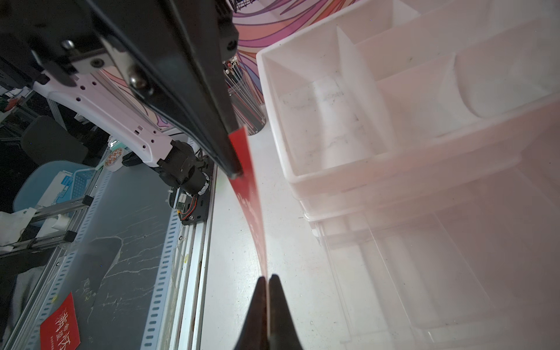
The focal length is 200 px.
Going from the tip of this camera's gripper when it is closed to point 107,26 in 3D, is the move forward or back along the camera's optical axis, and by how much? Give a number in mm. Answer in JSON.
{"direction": "back", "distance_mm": 24}

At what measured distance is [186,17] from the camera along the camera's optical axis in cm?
7.8

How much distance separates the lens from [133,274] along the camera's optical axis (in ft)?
1.556

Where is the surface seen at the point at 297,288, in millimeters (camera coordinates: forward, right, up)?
(340, 48, -184)

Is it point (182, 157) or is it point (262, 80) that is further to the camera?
point (182, 157)

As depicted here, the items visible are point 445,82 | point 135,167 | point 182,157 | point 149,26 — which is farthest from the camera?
point 135,167

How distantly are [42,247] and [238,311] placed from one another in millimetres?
749

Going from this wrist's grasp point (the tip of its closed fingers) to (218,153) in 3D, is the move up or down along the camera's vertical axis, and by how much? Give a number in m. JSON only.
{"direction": "up", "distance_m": 0.060}

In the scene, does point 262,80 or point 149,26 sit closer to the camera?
point 149,26

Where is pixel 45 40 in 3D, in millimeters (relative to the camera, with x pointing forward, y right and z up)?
(93, -107, 60)

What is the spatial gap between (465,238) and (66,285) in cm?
90.5

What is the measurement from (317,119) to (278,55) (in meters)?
0.089

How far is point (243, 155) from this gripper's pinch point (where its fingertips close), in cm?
6.1

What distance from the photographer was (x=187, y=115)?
9.6 cm

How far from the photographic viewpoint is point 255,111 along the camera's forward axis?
0.542 meters

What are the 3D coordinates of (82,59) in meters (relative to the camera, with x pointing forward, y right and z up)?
(0.106, -0.101, 0.058)

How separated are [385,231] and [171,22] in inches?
14.98

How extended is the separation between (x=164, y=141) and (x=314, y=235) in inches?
13.81

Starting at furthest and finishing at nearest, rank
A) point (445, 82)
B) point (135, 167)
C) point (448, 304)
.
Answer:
point (135, 167)
point (448, 304)
point (445, 82)

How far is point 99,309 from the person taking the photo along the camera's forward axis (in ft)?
1.498

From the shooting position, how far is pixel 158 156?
401 mm

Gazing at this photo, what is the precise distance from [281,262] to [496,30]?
0.386 metres

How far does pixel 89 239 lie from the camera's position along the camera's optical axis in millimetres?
597

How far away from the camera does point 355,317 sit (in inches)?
11.59

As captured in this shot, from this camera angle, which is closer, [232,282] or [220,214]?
[232,282]

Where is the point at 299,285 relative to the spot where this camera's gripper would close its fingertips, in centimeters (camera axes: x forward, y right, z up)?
(24.6, 4.9, -12.9)

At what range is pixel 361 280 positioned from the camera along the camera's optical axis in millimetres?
314
